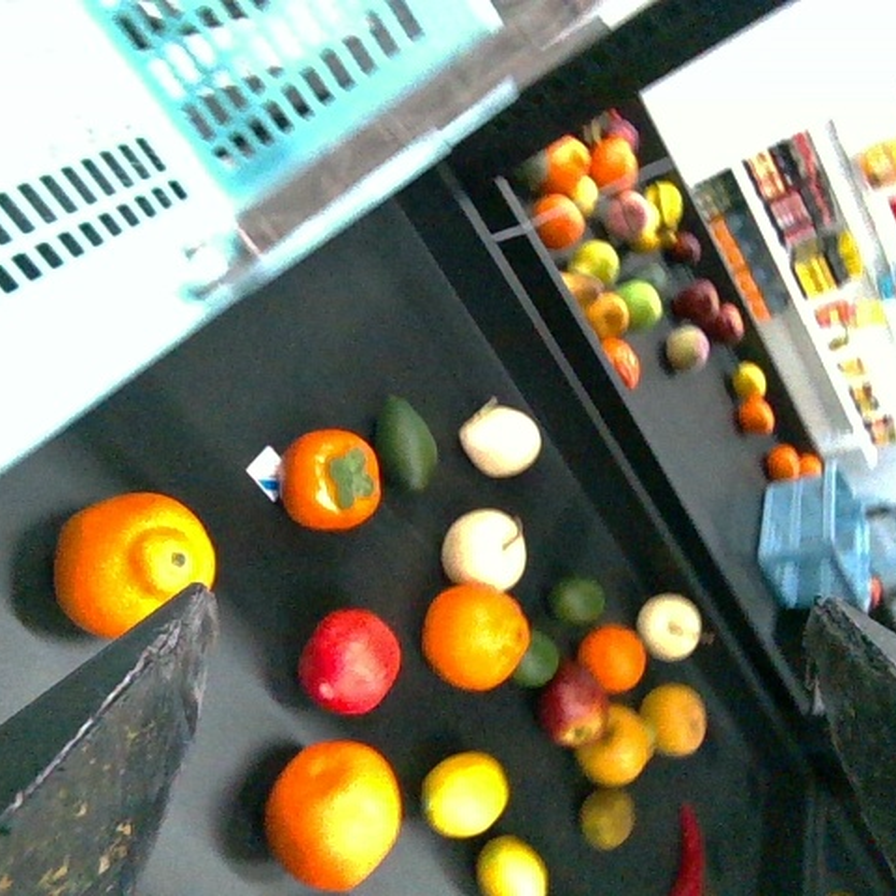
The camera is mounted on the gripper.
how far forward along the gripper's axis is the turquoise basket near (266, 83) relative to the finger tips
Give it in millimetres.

About 370 millimetres, forward only.

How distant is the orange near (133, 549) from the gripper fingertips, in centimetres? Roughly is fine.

roughly 38 centimetres

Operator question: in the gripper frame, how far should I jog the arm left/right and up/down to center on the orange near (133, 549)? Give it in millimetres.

The in-plane displacement from the gripper axis to the orange near (133, 549) amounts to 187 millimetres to the left and 193 millimetres down.

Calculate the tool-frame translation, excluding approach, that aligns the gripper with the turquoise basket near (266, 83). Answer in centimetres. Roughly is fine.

It's 10 centimetres to the left and 4 centimetres up.

